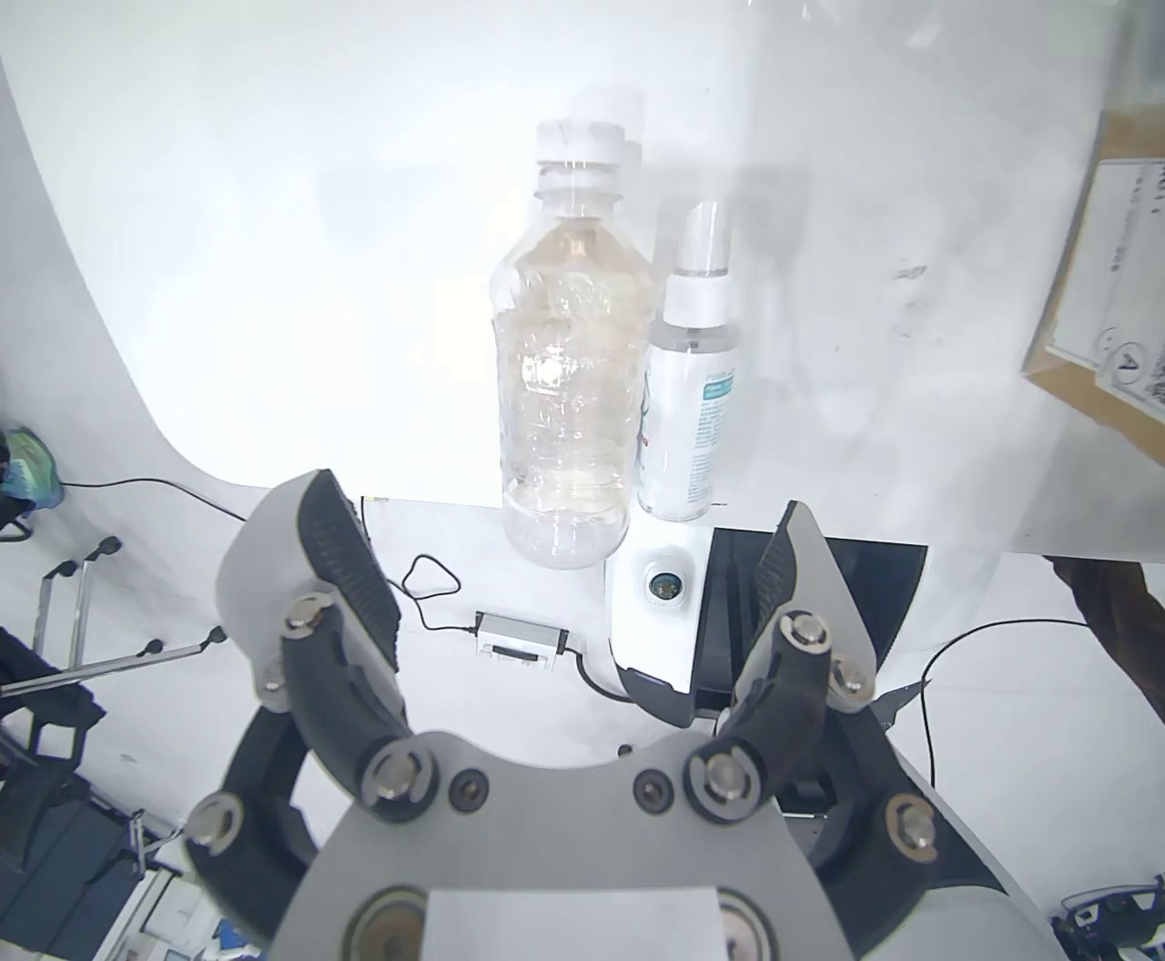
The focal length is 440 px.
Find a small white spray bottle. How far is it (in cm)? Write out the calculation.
Location: (693, 338)
Endpoints: (672, 521), (710, 199)
Span in the image = sqrt((710 - 672)^2 + (521 - 199)^2) = 324 px
True span: about 14.0 cm
Distance = focal length * true span / span in the image = 440 * 14.0 / 324 = 19.0 cm
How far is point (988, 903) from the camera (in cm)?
29.7
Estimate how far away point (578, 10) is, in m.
0.144
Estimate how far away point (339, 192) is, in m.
0.190
